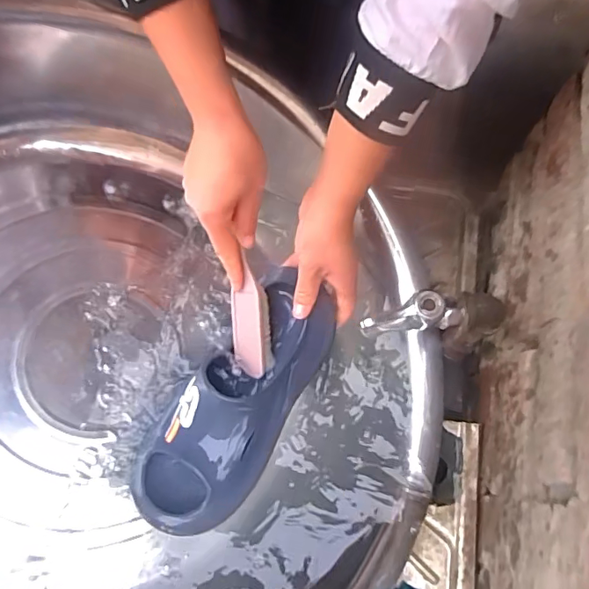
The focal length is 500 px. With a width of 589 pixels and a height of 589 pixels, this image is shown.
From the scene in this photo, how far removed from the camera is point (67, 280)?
0.511m

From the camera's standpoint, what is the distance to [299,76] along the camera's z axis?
545mm

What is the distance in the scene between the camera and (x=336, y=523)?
47.0cm

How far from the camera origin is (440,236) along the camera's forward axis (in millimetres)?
596

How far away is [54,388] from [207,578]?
23.0 centimetres

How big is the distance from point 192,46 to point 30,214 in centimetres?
26.0

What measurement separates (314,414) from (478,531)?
7.37 inches

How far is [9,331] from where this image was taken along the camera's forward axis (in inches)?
18.62

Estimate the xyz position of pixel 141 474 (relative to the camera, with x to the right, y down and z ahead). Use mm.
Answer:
(-142, 167, 466)

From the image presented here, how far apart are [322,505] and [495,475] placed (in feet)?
0.541

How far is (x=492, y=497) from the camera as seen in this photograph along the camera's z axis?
0.469 m

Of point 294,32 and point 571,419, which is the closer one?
point 571,419

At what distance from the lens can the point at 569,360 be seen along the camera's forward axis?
37.8 centimetres

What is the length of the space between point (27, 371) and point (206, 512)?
214 millimetres

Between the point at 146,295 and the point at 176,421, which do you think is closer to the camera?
the point at 176,421

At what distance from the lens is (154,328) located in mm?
536

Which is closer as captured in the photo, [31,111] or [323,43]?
[31,111]

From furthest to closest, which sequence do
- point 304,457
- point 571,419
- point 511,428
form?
point 304,457
point 511,428
point 571,419

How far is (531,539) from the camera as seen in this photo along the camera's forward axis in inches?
14.66

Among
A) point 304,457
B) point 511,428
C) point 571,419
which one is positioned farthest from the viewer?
point 304,457

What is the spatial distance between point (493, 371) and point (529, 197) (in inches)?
7.23

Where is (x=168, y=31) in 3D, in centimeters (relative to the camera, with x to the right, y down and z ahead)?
(-9.1, -18.9, 36.0)

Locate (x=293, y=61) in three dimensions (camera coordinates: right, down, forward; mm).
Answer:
(-1, -250, 539)
